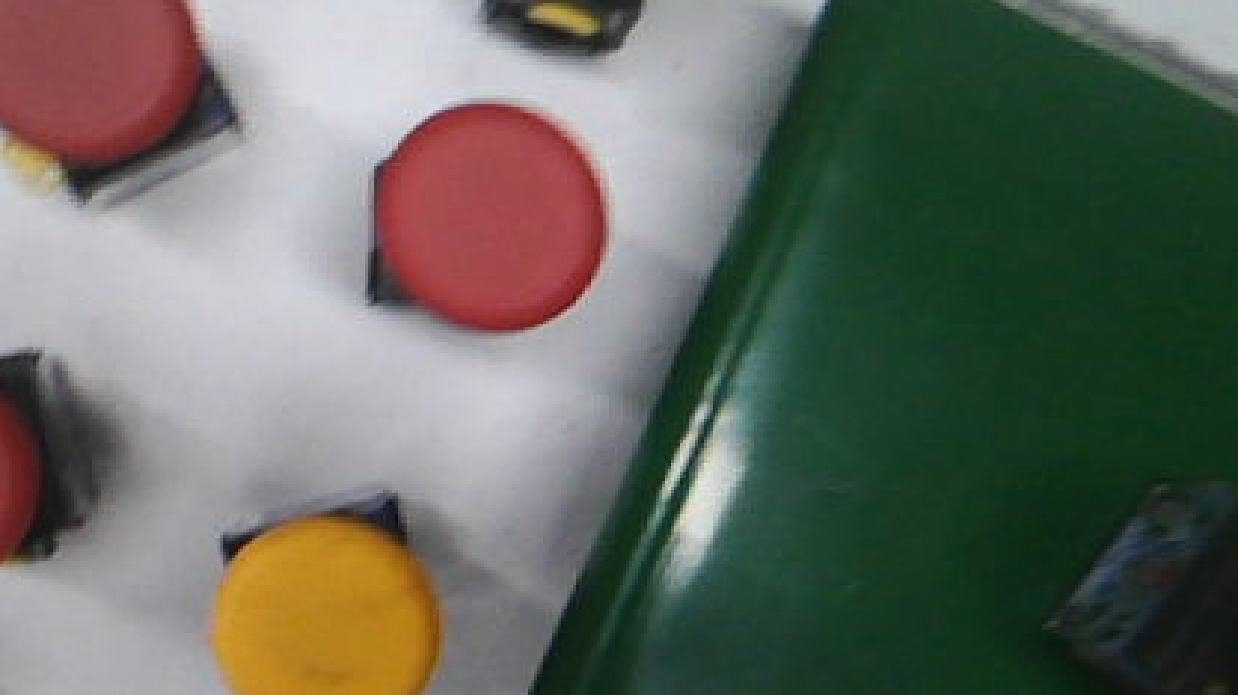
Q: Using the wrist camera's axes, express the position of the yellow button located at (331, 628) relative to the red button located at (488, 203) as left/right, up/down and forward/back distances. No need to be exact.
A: left 26 millimetres, down 69 millimetres, forward 5 millimetres
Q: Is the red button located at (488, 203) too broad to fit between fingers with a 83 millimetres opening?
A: nope
